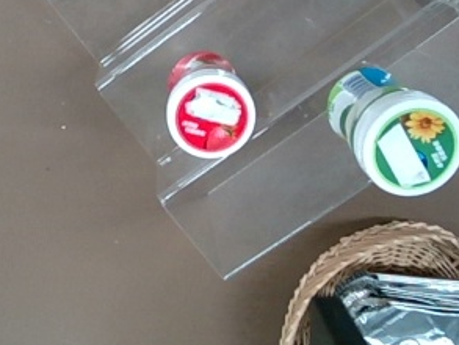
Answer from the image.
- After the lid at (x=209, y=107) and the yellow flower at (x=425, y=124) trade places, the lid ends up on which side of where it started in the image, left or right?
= right
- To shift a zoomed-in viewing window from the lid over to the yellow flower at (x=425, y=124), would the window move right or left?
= right
